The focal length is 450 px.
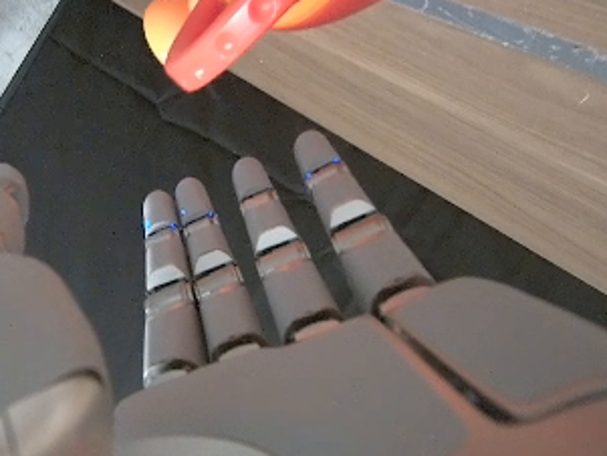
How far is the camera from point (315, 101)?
0.551 m

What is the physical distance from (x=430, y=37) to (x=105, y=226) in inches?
20.25

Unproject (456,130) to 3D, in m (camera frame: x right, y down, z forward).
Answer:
(0.116, -0.073, 0.416)

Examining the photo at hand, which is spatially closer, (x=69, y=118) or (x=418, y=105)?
(x=418, y=105)

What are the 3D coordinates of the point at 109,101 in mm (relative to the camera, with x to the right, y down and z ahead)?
(-336, -205, 728)

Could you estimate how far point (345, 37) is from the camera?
1.299 feet

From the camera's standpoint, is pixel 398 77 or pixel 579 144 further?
pixel 398 77

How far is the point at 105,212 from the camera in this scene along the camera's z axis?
66.3cm

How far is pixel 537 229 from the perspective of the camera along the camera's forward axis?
47.4 cm

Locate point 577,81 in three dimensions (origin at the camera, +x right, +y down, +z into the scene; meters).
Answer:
(0.142, -0.073, 0.299)

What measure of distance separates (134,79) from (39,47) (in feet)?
0.928

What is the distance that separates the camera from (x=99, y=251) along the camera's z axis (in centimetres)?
64.3

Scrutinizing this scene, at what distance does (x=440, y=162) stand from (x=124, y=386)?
453mm

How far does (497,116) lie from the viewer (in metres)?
0.368

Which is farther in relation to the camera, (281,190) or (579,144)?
(281,190)

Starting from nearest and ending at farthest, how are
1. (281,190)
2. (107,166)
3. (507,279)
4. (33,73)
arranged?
(507,279), (281,190), (107,166), (33,73)

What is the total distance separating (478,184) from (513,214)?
1.56 inches

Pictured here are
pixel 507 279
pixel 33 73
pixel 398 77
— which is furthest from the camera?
pixel 33 73

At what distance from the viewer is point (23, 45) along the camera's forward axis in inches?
32.96

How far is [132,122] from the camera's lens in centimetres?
70.1

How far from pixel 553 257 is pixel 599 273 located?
0.037m

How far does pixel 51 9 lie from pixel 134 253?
0.590 meters

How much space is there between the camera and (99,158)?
0.698 metres
